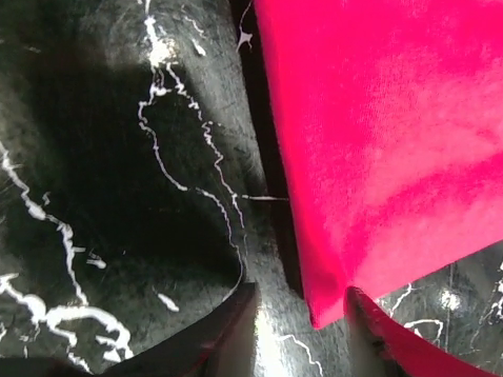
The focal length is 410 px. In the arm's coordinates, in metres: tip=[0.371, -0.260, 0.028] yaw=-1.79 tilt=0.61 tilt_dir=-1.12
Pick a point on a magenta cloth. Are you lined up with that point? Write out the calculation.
Magenta cloth: at (448, 117)
Spot straight below the gripper: (283, 275)
Offset right in the image ≈ 0.059 m
Offset up in the image ≈ 0.059 m
Image right, in the arm's axes = (cos(yaw), sin(yaw)) = (cos(-1.79), sin(-1.79)) = (-0.217, -0.976)
Image up, in the arm's axes = (-sin(yaw), cos(yaw)) = (0.976, -0.217)
Move = offset right * image right + offset up * image up = 0.059 * (-0.217, -0.976) + 0.059 * (0.976, -0.217) = (0.045, -0.070) m
New position = tip + move = (0.371, -0.260) + (0.045, -0.070) = (0.416, -0.330) m
Distance to move = sqrt(0.045^2 + (-0.070)^2) = 0.083 m
Lined up (within 0.02 m)? 0.083 >= 0.02, so no
